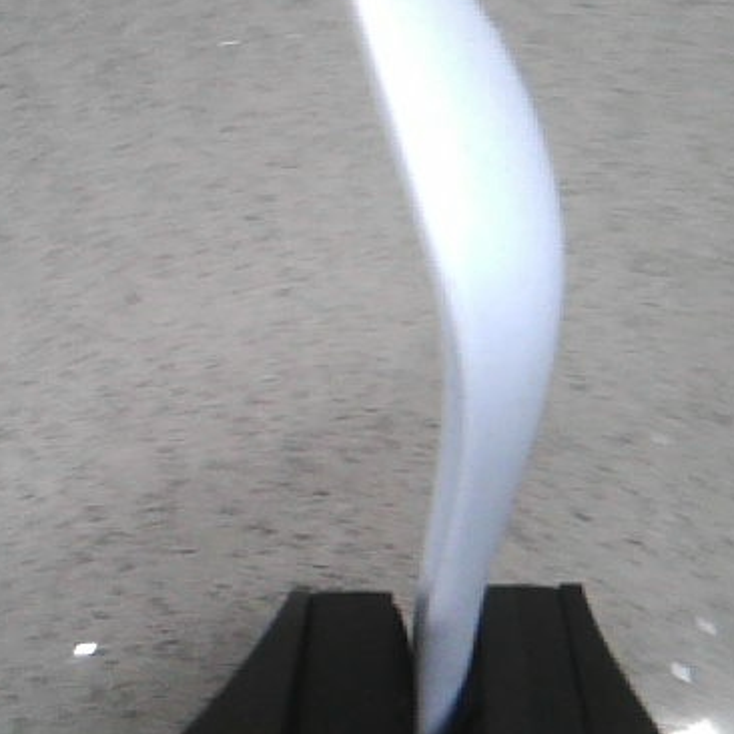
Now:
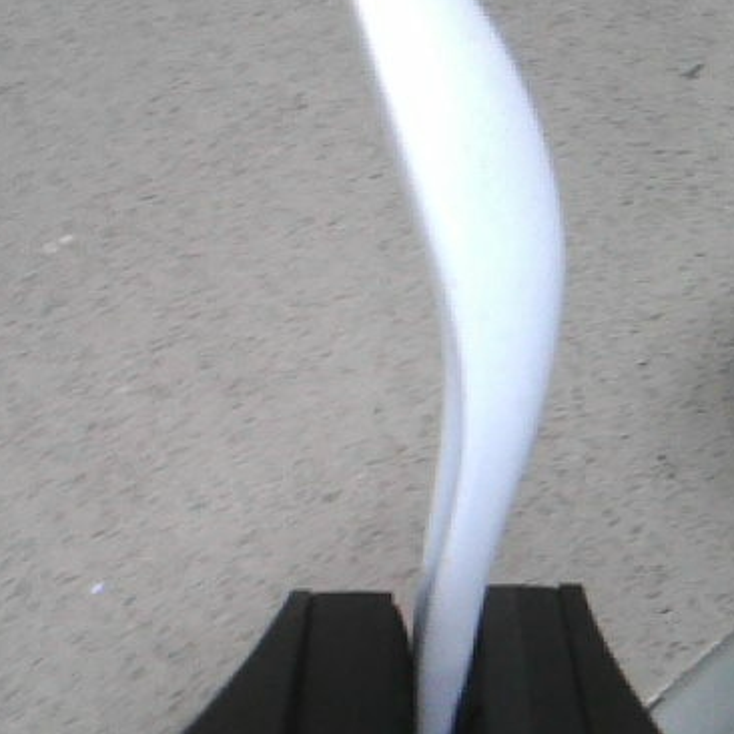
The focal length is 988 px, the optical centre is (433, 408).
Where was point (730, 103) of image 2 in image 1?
out of view
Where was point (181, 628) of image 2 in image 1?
[540, 515]
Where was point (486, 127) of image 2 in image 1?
moved
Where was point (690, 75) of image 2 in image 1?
out of view
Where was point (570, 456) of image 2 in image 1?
out of view
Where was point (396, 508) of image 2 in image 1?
out of view
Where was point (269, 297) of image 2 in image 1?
[694, 165]
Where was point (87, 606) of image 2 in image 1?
hidden
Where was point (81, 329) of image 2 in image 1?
hidden
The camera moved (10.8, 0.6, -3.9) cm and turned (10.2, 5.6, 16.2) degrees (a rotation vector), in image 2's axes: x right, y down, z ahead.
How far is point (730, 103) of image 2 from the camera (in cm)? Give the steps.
Match in image 1: out of view, so can't triangulate
Estimated depth: about 46.7 cm
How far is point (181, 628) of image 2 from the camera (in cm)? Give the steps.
Match in image 1: (540, 515)
Lens distortion: small
Without the rotation = (540, 515) rotated by (-10.2, -5.6, -16.2) degrees = (497, 673)
Parallax in x = 497 - 181 = 316 px
Pixels from centre = 497 - 433 = 64 px
Depth = (focal length * move right - pixels from centre * move ahead) / parallax = (988 * 10.8 - 64 * (-3.9)) / 316 = (10670.4 - (-249.6)) / 316 = 10920 / 316 = 34.6 cm
